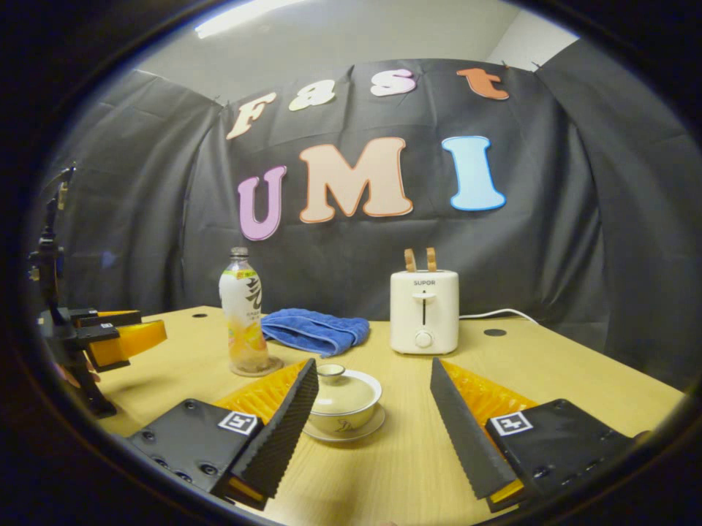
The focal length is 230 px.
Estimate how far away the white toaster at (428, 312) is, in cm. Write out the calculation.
Physical span ≈ 12.5 cm
Edges: (390, 312), (458, 312)
Apparent span = 458 − 390 = 68 px
Distance = focal length × physical span / apparent span = 230 × 12.5 / 68 = 42.3 cm
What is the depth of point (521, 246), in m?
0.598
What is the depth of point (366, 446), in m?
0.161
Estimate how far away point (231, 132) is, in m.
0.779
